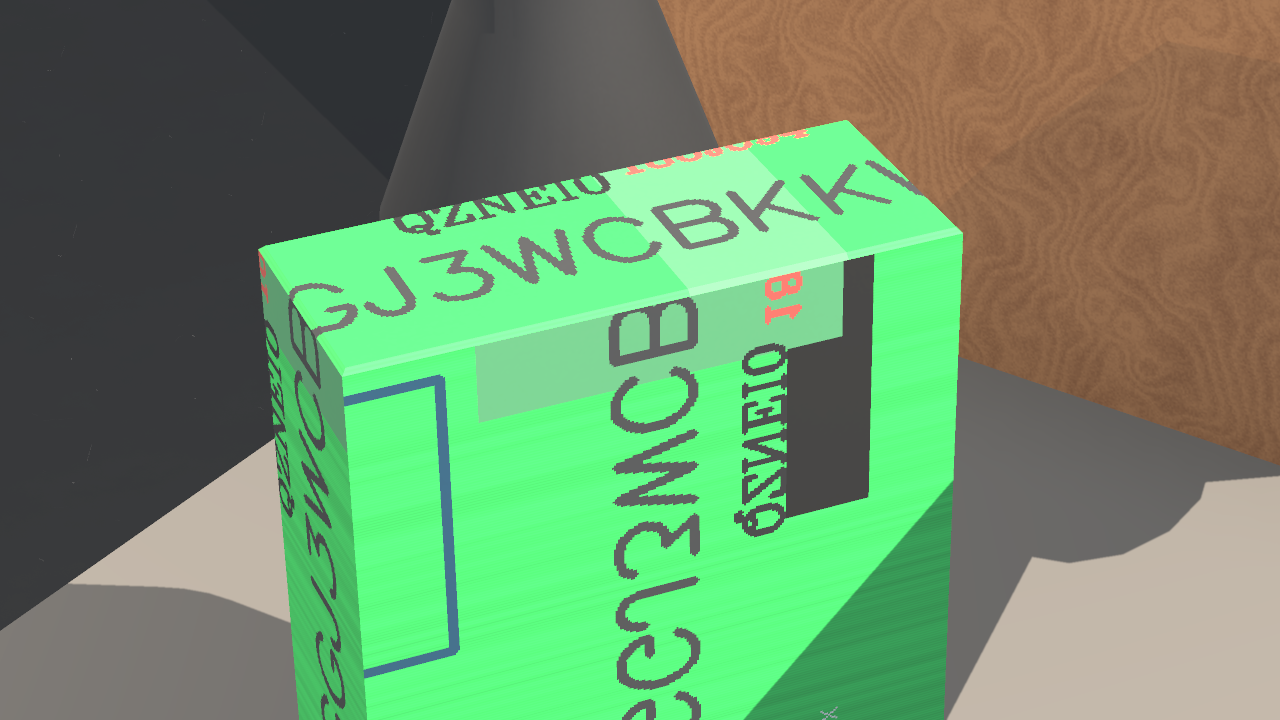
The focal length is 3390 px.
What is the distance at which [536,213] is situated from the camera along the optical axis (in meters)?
0.480

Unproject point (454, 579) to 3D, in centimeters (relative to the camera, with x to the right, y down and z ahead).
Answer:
(-2.6, 3.0, 46.9)

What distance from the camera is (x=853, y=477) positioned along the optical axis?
48.9 cm

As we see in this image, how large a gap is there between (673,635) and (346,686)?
0.156 ft

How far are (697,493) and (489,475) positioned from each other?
0.033 m

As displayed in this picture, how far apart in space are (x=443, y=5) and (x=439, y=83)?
2051 mm

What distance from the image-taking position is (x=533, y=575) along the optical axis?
0.474 meters

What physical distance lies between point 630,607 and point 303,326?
6.5 centimetres

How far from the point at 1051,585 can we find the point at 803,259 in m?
0.253

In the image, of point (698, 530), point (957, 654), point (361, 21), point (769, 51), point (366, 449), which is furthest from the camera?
point (361, 21)

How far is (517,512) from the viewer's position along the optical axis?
468 millimetres

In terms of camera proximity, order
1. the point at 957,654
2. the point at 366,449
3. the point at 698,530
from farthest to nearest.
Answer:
the point at 957,654 → the point at 698,530 → the point at 366,449

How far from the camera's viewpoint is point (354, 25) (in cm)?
254.9

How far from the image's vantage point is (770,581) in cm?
49.2

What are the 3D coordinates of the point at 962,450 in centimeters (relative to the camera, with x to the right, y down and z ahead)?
(7.1, 2.0, 74.9)

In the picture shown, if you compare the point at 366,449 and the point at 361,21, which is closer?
the point at 366,449

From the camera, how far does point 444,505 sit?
46.2cm

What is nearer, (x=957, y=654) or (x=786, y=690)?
(x=786, y=690)

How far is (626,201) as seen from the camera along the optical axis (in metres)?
0.482

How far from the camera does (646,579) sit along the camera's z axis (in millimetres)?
483

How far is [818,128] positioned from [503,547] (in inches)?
3.19

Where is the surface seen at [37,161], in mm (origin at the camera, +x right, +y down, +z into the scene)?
(-422, -139, 2376)
